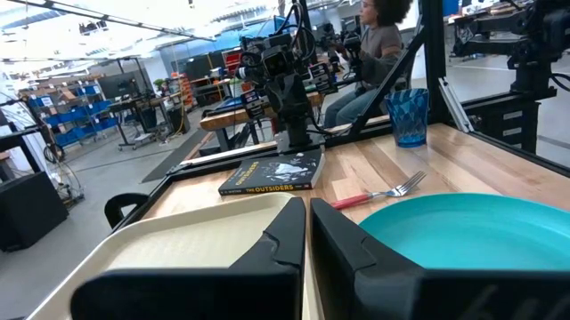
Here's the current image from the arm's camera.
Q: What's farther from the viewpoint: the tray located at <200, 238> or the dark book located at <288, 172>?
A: dark book
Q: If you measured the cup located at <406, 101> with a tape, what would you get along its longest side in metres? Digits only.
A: 0.125
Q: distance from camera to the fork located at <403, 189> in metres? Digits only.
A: 0.471
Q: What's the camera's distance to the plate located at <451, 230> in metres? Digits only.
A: 0.347
